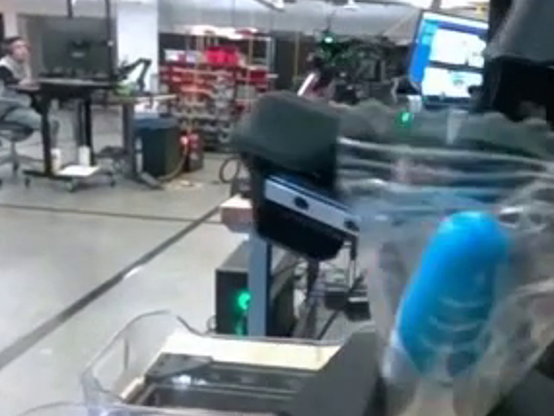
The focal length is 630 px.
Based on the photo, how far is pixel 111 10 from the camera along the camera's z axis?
5.60 metres

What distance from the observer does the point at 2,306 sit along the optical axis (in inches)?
128.35

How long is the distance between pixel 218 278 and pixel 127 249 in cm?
207.1

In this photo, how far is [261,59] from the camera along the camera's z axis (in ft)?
19.03

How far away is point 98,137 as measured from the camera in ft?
20.35

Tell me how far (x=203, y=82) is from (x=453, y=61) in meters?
3.41

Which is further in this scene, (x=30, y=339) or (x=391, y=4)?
(x=391, y=4)

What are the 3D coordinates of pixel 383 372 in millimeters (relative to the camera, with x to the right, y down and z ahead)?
(15, 23, 86)

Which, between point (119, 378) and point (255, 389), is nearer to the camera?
point (119, 378)

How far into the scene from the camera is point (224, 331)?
2257 mm

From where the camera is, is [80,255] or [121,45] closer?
[80,255]

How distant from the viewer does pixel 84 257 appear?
4046mm

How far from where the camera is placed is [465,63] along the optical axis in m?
2.78

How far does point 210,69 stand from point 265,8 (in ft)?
2.32

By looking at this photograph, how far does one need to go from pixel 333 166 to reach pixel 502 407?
0.404 ft

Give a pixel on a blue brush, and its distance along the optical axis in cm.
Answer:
[440, 331], 7.8 cm

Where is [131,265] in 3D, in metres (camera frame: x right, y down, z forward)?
(-0.863, 0.354, 3.931)

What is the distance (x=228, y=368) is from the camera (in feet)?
2.30
